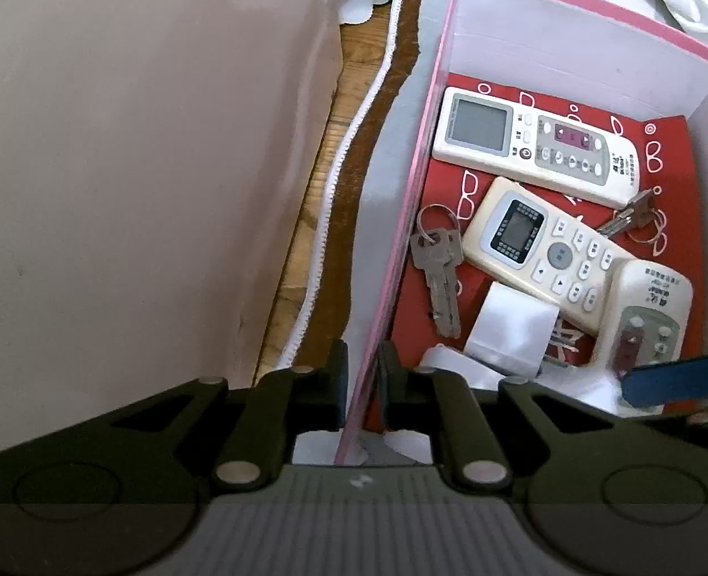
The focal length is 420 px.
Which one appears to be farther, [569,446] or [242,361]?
[242,361]

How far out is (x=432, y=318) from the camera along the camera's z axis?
0.779 ft

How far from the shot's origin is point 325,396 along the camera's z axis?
0.303 feet

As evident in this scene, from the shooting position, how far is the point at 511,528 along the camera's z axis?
0.050 meters

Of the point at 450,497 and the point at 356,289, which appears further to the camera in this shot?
the point at 356,289

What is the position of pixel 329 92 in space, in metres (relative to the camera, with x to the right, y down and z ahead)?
(-0.019, -0.148, 0.298)

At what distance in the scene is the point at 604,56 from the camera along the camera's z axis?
0.743 feet

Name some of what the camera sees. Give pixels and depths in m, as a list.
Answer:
- pink box [567,0]: 0.203 m
- tall beige panel [100,158]: 0.101 m

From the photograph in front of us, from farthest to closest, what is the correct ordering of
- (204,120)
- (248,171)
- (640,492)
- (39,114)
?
(248,171) → (204,120) → (39,114) → (640,492)

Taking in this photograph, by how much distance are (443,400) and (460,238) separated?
17.3 centimetres

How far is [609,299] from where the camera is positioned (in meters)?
0.204

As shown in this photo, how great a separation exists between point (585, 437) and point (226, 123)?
0.564ft

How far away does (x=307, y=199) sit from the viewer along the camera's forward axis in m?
0.295

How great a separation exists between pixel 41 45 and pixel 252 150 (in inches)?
5.36

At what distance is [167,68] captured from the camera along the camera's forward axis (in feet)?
0.385

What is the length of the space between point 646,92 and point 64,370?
0.370 meters

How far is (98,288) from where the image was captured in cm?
11.4

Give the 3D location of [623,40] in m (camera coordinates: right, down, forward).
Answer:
(0.186, -0.166, 0.209)
